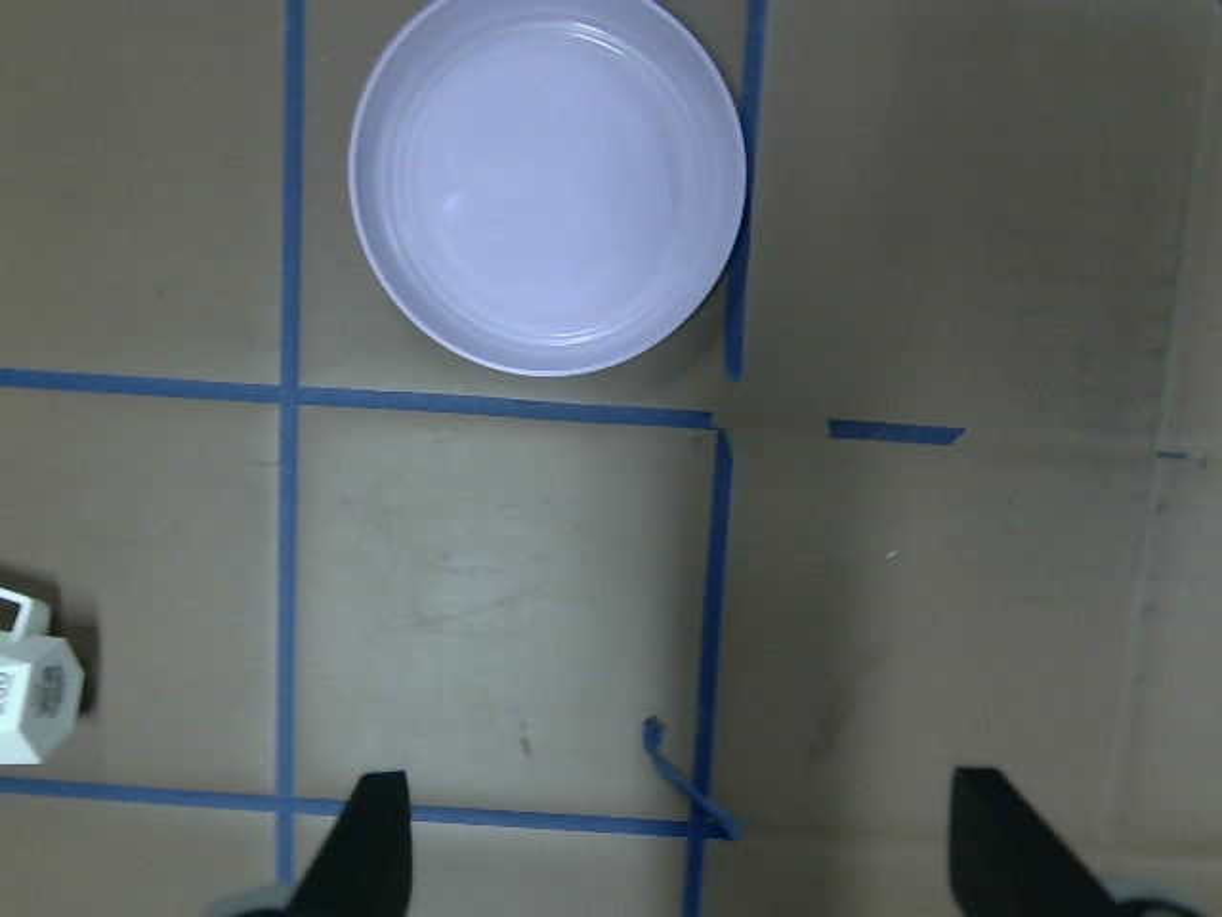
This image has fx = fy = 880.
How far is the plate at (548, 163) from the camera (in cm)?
44.6
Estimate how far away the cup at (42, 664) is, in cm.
46.5
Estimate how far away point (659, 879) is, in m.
0.520
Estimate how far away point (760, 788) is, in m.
0.513
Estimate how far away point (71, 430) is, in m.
0.485
